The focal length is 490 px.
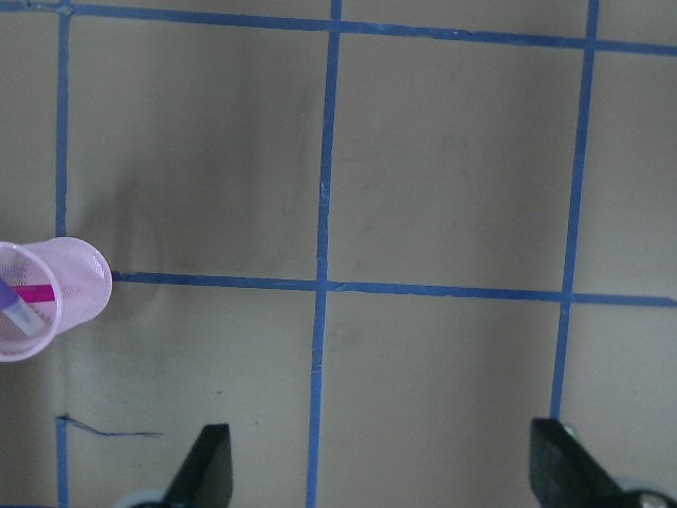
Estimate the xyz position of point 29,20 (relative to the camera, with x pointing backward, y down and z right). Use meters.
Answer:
(-0.439, -0.210, -0.280)

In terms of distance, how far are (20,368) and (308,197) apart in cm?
32.2

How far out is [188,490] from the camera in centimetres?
11.0

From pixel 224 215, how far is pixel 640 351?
0.426 metres

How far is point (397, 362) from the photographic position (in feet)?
1.571

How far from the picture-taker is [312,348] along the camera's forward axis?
1.560 feet

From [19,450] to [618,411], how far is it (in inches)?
23.35

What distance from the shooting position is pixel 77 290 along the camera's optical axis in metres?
0.399

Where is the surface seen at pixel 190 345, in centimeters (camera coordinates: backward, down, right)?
(-47.2, 8.8, -14.4)

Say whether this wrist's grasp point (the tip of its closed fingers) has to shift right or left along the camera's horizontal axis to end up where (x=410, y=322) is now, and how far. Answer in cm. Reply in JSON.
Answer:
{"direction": "right", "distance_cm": 5.6}

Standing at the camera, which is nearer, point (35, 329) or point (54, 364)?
point (35, 329)

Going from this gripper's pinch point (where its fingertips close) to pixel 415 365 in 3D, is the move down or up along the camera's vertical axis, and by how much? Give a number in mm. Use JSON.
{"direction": "down", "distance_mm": 51}

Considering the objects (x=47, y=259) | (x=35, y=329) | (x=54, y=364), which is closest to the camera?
(x=47, y=259)

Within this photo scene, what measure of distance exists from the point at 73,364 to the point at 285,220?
0.808 feet

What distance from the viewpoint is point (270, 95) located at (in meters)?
0.451

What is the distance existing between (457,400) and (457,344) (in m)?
0.057

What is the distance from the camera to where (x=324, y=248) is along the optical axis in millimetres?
466

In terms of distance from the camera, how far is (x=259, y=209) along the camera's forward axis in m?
0.461

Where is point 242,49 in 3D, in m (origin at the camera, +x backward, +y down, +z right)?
(-0.446, -0.186, -0.089)

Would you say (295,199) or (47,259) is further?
(295,199)

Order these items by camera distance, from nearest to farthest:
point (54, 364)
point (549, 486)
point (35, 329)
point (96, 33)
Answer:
point (549, 486) → point (35, 329) → point (96, 33) → point (54, 364)

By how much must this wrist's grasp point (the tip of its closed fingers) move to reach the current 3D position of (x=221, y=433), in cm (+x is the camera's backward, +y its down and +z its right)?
(2.2, -0.7, -4.5)

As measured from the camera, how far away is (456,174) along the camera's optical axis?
462 mm

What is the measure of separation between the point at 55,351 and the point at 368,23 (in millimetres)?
426

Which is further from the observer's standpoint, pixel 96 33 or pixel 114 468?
pixel 114 468

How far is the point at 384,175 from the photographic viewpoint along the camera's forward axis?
0.461 metres

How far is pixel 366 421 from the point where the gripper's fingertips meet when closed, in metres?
0.342
